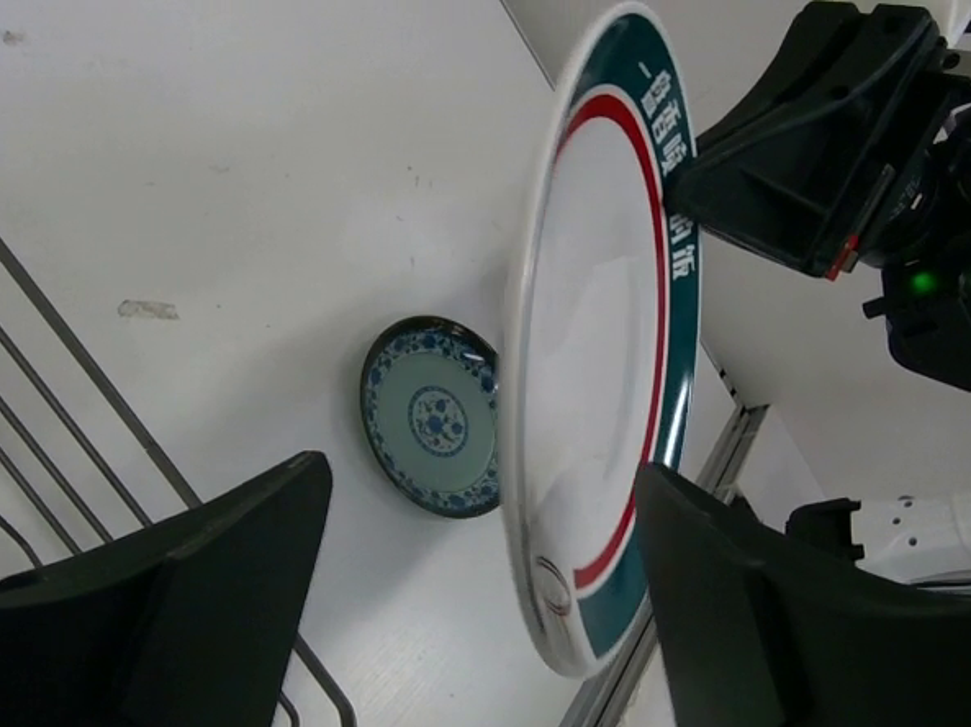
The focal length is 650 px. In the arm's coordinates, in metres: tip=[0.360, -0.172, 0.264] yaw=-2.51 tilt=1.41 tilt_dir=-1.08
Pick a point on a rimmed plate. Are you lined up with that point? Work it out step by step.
Rimmed plate: at (605, 290)
Spot straight below the gripper: (163, 602)
Gap right in the image ≈ 0.044 m
Gap up in the image ≈ 0.070 m
Image right, in the arm's axes = (cos(yaw), sin(yaw)) = (cos(-2.51), sin(-2.51)) = (-0.807, -0.590)
Image up, in the arm's axes = (-sin(yaw), cos(yaw)) = (0.590, -0.807)
Move = gap right * image right + gap up * image up = 0.044 * (-0.807, -0.590) + 0.070 * (0.590, -0.807) = (0.006, -0.082) m
New position = tip + move = (0.360, -0.172) + (0.006, -0.082) = (0.366, -0.254) m
Distance to move = sqrt(0.006^2 + (-0.082)^2) = 0.082 m
Lined up (within 0.02 m)? 0.082 >= 0.02, so no
